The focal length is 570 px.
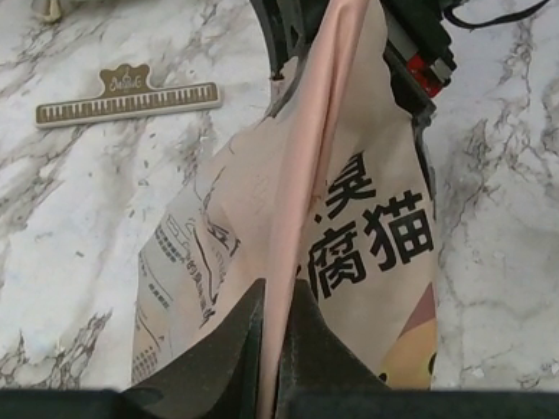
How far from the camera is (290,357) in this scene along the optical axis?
0.090 metres

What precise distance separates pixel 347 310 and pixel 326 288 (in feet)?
0.042

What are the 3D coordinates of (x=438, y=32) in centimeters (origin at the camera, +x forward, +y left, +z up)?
(23.2, -6.6, 7.3)

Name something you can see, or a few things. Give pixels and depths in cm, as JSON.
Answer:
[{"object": "crinkled tan pouch", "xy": [359, 228], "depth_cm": 21.0}]

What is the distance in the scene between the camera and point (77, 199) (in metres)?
0.421

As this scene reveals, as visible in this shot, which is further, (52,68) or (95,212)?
(52,68)

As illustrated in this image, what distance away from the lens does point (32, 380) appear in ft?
1.143

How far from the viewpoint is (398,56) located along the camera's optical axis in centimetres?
23.4

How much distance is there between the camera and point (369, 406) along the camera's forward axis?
3.2 cm

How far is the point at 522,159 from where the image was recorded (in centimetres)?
40.8

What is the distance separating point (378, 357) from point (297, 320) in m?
0.120

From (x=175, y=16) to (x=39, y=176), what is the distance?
19.7 centimetres

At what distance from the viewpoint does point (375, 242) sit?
0.697ft

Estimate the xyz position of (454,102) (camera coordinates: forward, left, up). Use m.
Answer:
(0.443, -0.139, 0.084)

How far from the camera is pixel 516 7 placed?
1.637 feet

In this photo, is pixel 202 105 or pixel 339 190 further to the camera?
pixel 202 105

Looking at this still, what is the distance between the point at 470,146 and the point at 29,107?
0.357 m

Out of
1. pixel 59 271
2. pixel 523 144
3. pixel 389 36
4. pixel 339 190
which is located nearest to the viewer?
pixel 339 190
